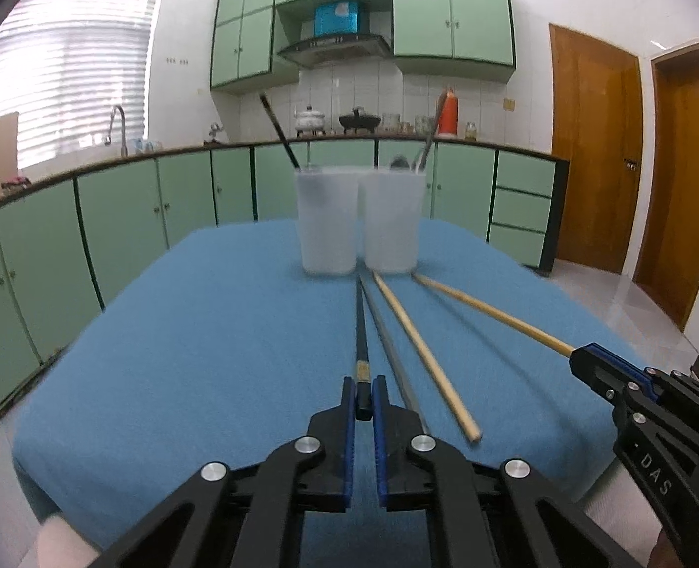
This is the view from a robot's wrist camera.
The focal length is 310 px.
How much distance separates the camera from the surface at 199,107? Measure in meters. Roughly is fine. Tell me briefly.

The depth is 2.0 m.

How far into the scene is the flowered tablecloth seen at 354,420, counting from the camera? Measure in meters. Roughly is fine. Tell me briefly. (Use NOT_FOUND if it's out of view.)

NOT_FOUND

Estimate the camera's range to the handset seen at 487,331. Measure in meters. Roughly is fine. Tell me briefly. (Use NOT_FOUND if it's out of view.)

NOT_FOUND

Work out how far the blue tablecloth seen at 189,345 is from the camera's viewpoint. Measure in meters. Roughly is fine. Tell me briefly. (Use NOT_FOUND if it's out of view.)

It's 0.2 m away.

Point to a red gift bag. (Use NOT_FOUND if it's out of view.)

NOT_FOUND

